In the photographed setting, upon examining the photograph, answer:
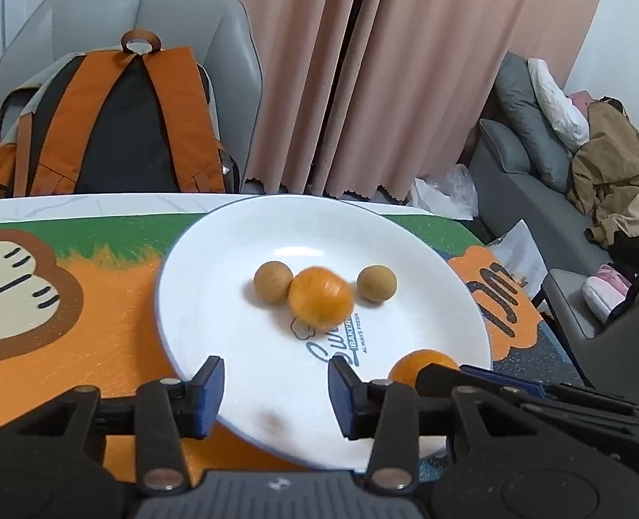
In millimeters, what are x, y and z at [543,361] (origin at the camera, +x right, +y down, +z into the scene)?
(197, 85, 289)

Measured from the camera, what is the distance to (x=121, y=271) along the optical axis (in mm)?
240

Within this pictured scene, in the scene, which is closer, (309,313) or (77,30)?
(309,313)

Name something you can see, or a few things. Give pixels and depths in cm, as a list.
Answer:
- tangerine (321, 301): 21.7 cm
- plate (198, 321): 19.9 cm

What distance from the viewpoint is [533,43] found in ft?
5.161

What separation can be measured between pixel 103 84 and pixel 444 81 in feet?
4.788

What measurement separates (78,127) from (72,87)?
0.075 meters

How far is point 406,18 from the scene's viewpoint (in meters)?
1.243

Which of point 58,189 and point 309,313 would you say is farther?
point 58,189

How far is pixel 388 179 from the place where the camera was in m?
1.859

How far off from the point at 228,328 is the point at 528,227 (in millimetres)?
1626

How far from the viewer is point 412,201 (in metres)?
1.846

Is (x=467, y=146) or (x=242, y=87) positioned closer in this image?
(x=242, y=87)

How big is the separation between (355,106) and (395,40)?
1.039ft

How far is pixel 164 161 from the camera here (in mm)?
476

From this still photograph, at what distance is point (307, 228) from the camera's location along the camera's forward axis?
28.4cm

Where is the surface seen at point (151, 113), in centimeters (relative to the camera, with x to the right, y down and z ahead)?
(-22.6, -20.3, 47.4)

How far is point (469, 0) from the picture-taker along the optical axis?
4.124 feet
